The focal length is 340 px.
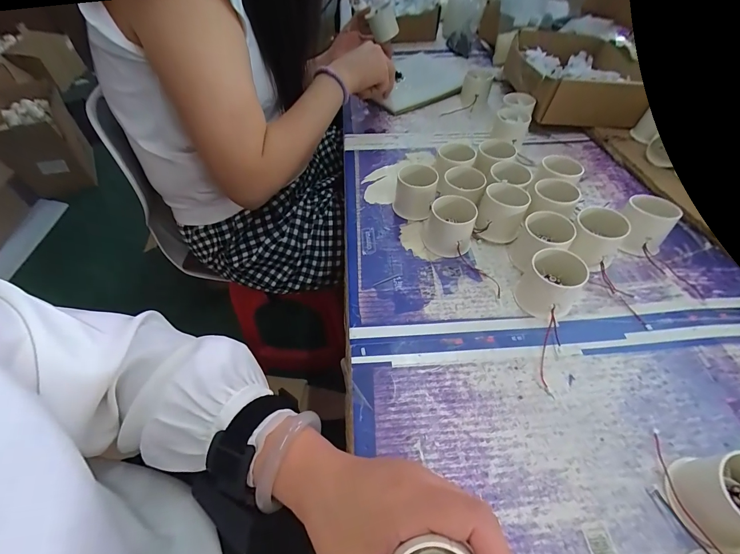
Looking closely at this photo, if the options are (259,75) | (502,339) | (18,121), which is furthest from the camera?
(18,121)

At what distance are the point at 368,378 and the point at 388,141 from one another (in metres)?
0.410

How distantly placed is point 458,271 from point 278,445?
25.5cm

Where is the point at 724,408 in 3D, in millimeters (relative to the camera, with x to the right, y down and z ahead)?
(295, 109, 281)

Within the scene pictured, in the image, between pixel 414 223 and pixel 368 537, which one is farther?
pixel 414 223

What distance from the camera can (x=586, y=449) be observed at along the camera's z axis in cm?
26.9

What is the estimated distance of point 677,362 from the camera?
308 mm

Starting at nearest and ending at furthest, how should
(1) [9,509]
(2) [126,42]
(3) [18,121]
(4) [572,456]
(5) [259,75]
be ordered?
1. (1) [9,509]
2. (4) [572,456]
3. (2) [126,42]
4. (5) [259,75]
5. (3) [18,121]

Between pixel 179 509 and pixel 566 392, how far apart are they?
0.346 meters

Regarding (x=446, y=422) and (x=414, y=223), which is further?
(x=414, y=223)

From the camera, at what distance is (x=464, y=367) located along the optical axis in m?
0.313

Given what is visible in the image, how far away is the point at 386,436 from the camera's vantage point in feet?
0.904

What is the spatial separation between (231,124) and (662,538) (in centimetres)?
58.4

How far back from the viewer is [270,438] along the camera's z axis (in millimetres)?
238

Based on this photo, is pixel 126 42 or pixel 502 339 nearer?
pixel 502 339

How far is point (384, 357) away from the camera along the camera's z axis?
0.318 meters

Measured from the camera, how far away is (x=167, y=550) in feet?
0.844

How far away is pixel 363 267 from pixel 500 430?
21.3 centimetres

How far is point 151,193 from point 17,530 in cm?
56.5

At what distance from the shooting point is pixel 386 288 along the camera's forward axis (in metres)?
0.371

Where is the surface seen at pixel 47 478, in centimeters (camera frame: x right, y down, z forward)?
(-16.2, 10.1, 16.9)

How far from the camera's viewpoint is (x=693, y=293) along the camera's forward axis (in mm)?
351

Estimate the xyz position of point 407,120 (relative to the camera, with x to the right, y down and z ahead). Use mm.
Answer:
(66, -277, 598)
